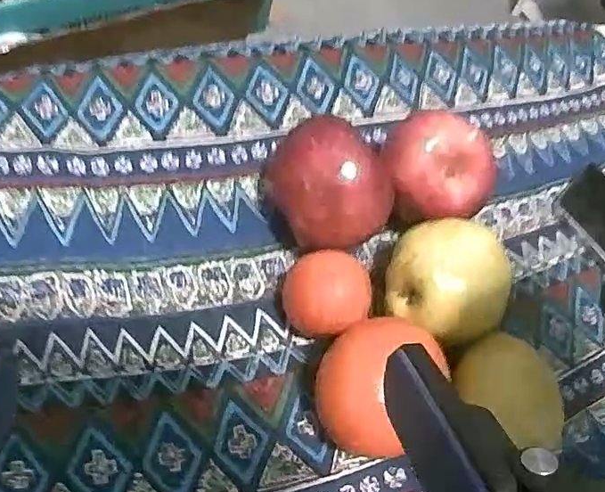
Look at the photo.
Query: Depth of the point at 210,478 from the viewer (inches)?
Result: 9.2 inches
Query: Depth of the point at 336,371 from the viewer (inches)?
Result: 9.4 inches
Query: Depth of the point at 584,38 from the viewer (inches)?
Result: 18.2 inches
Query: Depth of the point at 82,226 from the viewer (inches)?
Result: 10.6 inches
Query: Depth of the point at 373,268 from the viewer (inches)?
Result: 12.6 inches
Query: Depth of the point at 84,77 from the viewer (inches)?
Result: 12.1 inches
